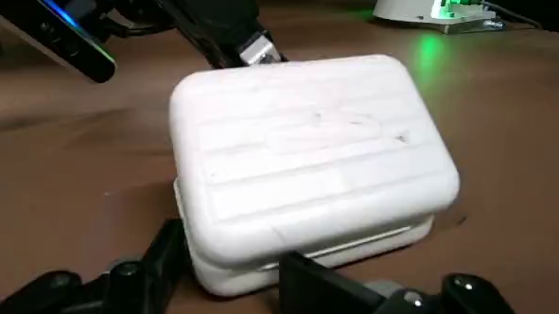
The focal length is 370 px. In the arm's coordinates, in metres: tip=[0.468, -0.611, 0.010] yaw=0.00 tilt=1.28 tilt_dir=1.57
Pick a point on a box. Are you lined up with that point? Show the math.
Box: pixel (320, 160)
Spot straight below the gripper: (238, 237)
Gap right in the image ~ 0.033 m
Gap up in the image ~ 0.003 m
Image right, in the arm's axes = (cos(yaw), sin(yaw)) = (cos(0.00), sin(0.00)) = (1.000, 0.000)
Image up, in the arm's axes = (-sin(yaw), cos(yaw)) = (0.000, 1.000)
Move = gap right * image right + gap up * image up = 0.033 * (1.000, 0.000) + 0.003 * (0.000, 1.000) = (0.033, 0.003) m
Goal = tip + move = (0.468, -0.611) + (0.033, 0.003) = (0.501, -0.608) m
Distance to move = sqrt(0.033**2 + 0.003**2) = 0.033 m
Lined up (within 0.02 m)? 0.033 >= 0.02, so no
